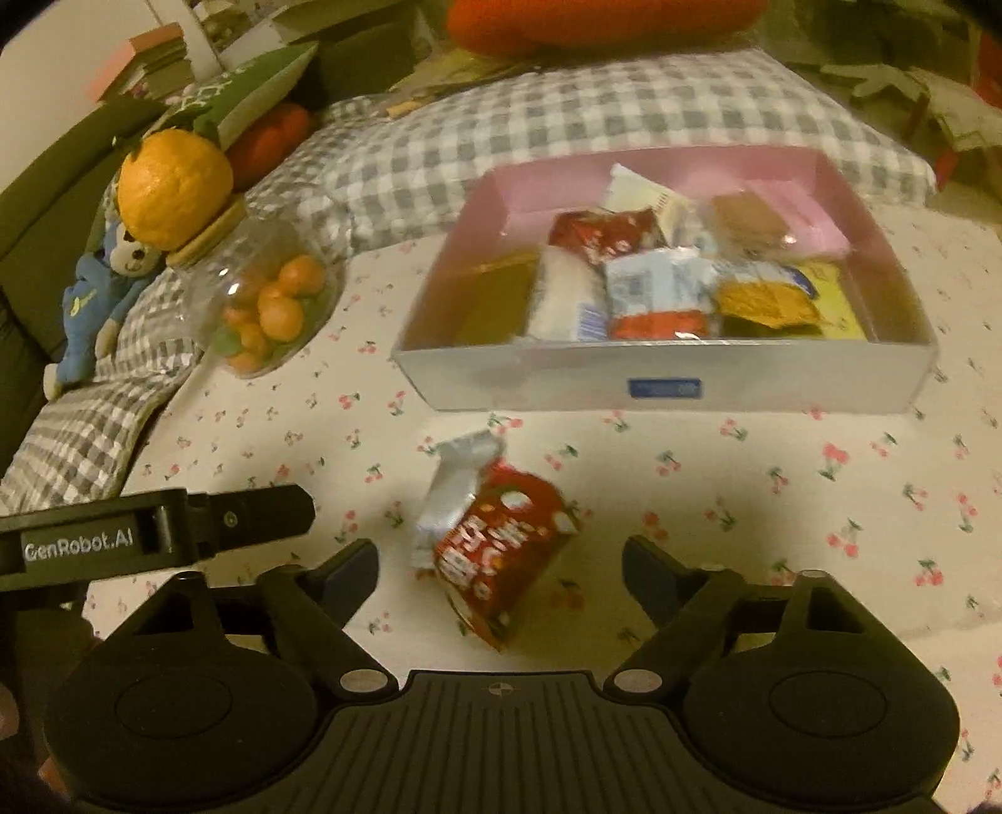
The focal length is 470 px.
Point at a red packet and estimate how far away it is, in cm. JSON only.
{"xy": [501, 556], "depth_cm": 16.0}
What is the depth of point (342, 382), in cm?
30.0
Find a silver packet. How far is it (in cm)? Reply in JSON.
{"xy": [456, 482], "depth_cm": 20.3}
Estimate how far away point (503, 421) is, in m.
0.231
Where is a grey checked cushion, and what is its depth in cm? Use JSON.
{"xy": [563, 106], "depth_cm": 30.5}
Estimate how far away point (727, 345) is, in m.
0.160
